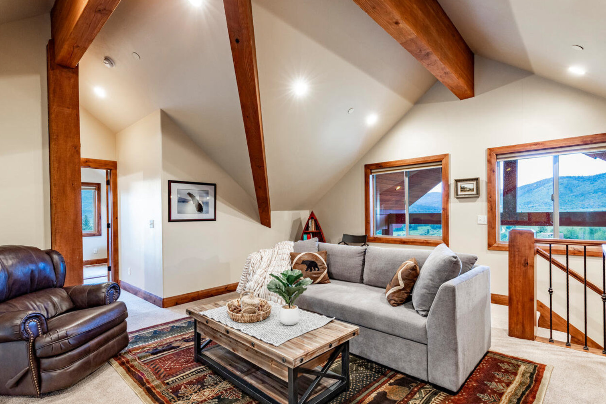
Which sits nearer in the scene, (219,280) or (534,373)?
(534,373)

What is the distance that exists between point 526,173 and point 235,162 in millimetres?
3824

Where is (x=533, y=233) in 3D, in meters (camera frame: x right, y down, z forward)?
(2.11, 0.30, 3.03)

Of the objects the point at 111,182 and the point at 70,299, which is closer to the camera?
the point at 70,299

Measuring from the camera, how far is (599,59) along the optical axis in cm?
285

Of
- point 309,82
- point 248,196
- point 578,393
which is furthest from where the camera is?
point 248,196

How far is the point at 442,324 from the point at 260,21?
287cm

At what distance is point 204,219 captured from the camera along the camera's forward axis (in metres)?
4.54

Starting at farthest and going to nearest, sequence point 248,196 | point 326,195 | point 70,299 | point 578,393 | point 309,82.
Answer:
point 326,195
point 248,196
point 309,82
point 70,299
point 578,393

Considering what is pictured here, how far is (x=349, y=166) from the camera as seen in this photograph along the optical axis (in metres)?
5.61

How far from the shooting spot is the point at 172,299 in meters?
4.08

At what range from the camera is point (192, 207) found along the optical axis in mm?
4430

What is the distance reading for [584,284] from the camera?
2.84 m

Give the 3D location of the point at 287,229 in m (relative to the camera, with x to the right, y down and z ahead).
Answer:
(-0.30, 0.52, 5.77)

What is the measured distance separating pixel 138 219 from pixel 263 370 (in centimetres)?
334

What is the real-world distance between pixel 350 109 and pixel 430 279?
2.64m

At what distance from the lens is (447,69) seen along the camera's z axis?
3519 millimetres

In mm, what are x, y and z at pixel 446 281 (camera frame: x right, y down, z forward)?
(1023, 573, 2316)

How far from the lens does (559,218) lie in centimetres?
402

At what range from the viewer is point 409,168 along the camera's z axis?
202 inches

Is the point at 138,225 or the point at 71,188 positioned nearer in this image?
the point at 71,188

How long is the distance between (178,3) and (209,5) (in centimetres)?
30

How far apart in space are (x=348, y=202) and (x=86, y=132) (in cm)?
437
